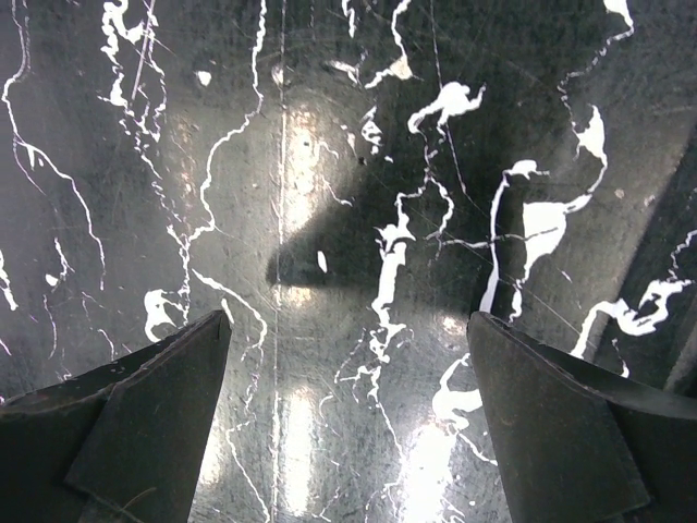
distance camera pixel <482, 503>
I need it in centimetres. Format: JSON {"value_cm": 18.3}
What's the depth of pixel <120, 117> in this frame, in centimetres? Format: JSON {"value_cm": 15.6}
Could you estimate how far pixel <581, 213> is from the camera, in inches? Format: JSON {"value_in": 5.1}
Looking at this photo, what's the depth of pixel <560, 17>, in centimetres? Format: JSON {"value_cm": 11.3}
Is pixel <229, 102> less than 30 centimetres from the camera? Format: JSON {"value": true}
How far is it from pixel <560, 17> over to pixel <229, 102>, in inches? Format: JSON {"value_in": 4.1}
